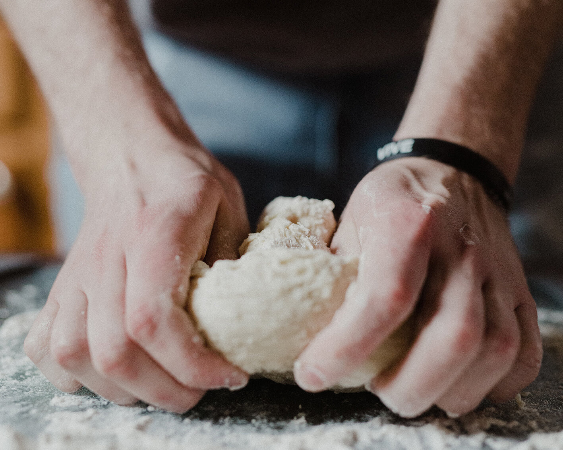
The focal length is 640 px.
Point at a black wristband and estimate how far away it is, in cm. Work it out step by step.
Position in the image: (456, 161)
Edges: (386, 144), (511, 188)
Apparent span = sqrt((511 - 386)^2 + (188 - 144)^2) = 133 px
Physical span ≈ 7.4 cm
Depth = focal length * physical span / apparent span = 640 * 7.4 / 133 = 35.6 cm
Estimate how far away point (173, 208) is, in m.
0.30
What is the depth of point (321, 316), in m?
0.27
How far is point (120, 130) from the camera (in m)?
0.37
